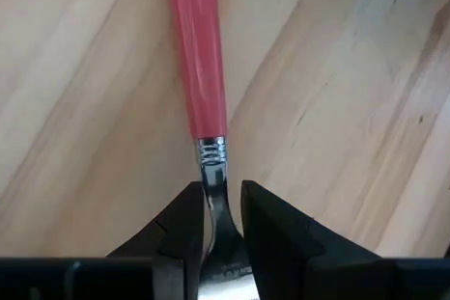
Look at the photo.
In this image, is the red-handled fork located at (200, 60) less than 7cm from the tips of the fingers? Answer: Yes
